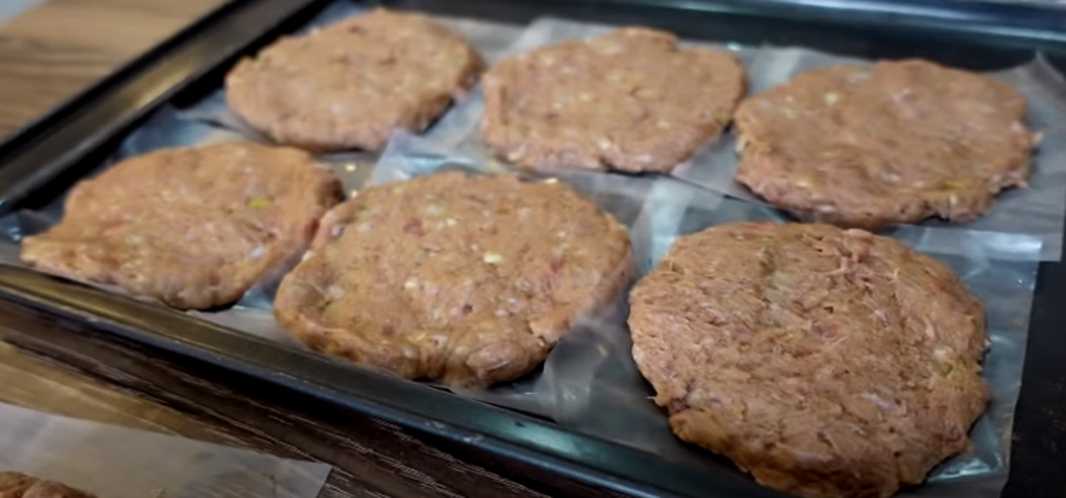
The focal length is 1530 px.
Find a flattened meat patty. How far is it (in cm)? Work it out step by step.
Location: (454, 278)
Opposite edges: (275, 303), (630, 252)
Apparent size = sqrt((630 - 275)^2 + (303 - 252)^2) = 359 px
Physical size ≈ 10.5 cm
Depth = focal length * physical size / apparent size = 1530 * 10.5 / 359 = 44.7 cm
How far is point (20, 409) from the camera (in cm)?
42.6
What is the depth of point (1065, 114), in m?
0.490
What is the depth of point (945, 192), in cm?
45.4
